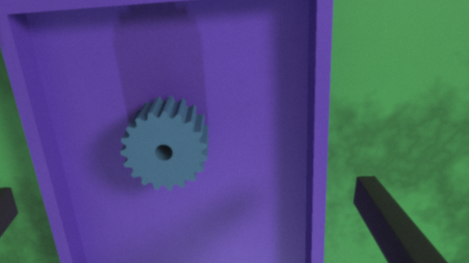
**Question:** Quick one: gripper-relative move to the tray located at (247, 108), all three components? Round it. Answer in a sentence.
**Answer:** Your fingertips get to the tray if you move the hand 2cm right, 2cm up and 3cm forward.

**Question:** Work out where to send the fingers, relative to themselves, to reach point (140, 214). Round it. Answer in a sentence.
**Answer:** In the end effector's own frame, reaching point (140, 214) takes a move of 2cm left, 3cm down and 3cm forward.

**Question:** How far is the gear from me, looking through this camera? Round it. Tell me briefly.
**Answer:** The gear is at a depth of 13cm.

